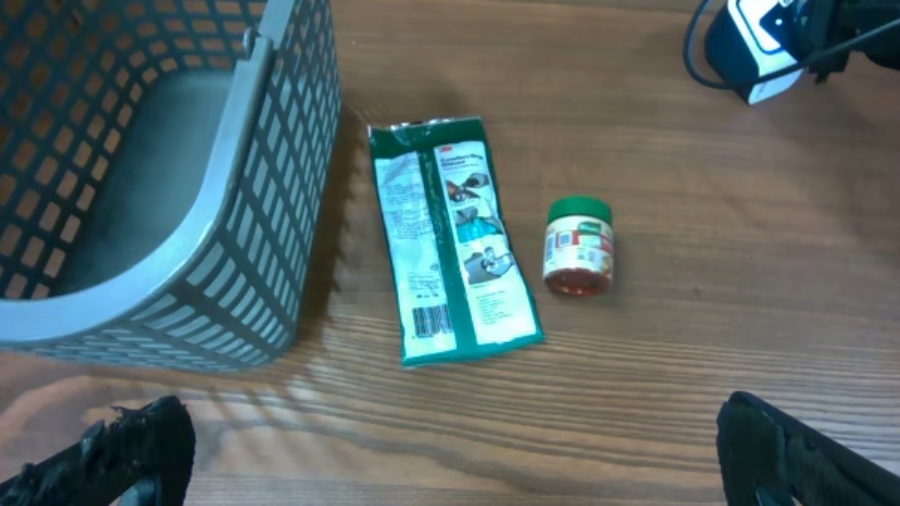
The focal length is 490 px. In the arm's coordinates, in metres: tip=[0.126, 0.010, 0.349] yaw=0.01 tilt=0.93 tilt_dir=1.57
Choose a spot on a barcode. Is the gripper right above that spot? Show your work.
Barcode: at (430, 317)
Going straight down, the gripper lands at: (453, 481)
Offset right in the picture ≈ -0.026 m
Offset up in the picture ≈ 0.145 m
Picture right, in the arm's axes = (cos(yaw), sin(yaw)) = (cos(0.01), sin(0.01)) = (1.000, 0.010)
Picture up, in the arm's axes = (-sin(yaw), cos(yaw)) = (-0.010, 1.000)
Move = offset right · picture right + offset up · picture up = -0.026 · (1.000, 0.010) + 0.145 · (-0.010, 1.000) = (-0.027, 0.145) m
Target = tip + move = (0.126, 0.010) + (-0.027, 0.145) = (0.099, 0.155) m
Distance to move = √((-0.027)² + 0.145²) = 0.147 m
Lined up (within 0.02 m)? 0.147 ≥ 0.02, so no
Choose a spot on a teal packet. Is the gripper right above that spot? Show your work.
Teal packet: at (463, 296)
Going straight down, the gripper lands at: (453, 481)
Offset right in the picture ≈ 0.006 m
Offset up in the picture ≈ 0.168 m
Picture right, in the arm's axes = (cos(yaw), sin(yaw)) = (cos(0.01), sin(0.01)) = (1.000, 0.010)
Picture up, in the arm's axes = (-sin(yaw), cos(yaw)) = (-0.010, 1.000)
Move = offset right · picture right + offset up · picture up = 0.006 · (1.000, 0.010) + 0.168 · (-0.010, 1.000) = (0.004, 0.168) m
Target = tip + move = (0.126, 0.010) + (0.004, 0.168) = (0.130, 0.178) m
Distance to move = √(0.004² + 0.168²) = 0.168 m
Lined up (within 0.02 m)? 0.168 ≥ 0.02, so no
